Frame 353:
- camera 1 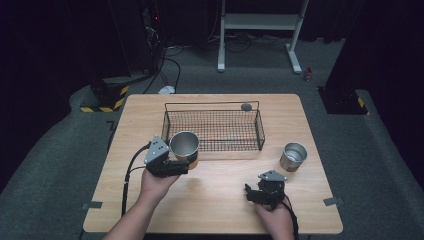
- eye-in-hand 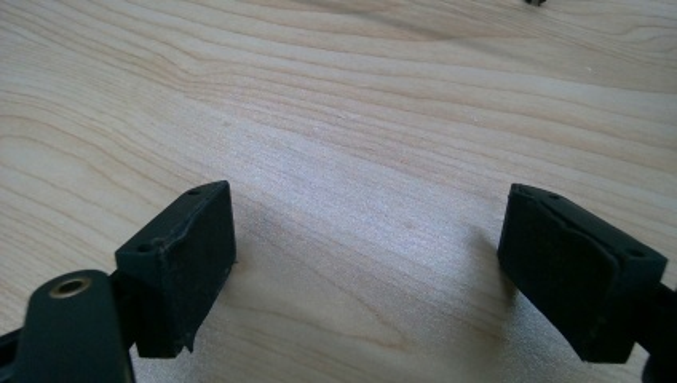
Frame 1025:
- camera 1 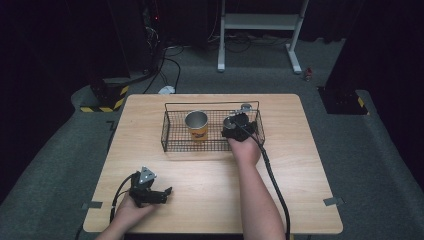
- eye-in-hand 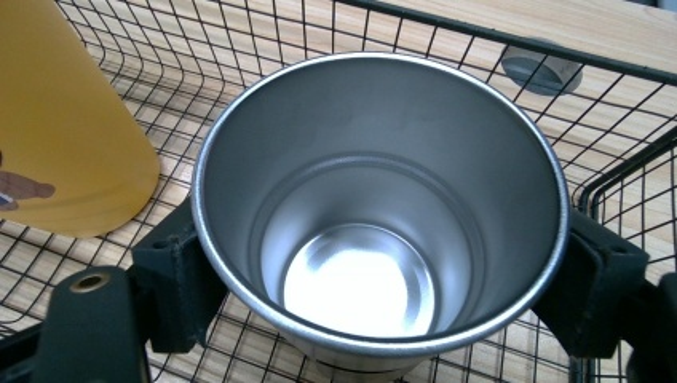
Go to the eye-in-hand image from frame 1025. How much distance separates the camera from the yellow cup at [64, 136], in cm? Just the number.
11.0
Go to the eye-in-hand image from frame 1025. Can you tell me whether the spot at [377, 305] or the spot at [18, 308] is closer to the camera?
spot at [377, 305]
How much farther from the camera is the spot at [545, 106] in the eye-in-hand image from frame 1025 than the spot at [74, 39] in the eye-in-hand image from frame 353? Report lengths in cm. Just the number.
5.6
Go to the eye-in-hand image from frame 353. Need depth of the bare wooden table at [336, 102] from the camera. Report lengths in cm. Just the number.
12.9
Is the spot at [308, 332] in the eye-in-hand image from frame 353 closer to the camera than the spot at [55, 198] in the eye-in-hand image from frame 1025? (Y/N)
Y
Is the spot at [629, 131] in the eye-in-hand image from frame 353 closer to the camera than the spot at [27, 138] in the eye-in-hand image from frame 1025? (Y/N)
N
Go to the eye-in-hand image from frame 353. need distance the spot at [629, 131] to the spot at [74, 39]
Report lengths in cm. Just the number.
22.1
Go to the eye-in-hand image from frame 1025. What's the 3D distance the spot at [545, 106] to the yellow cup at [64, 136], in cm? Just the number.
23.0
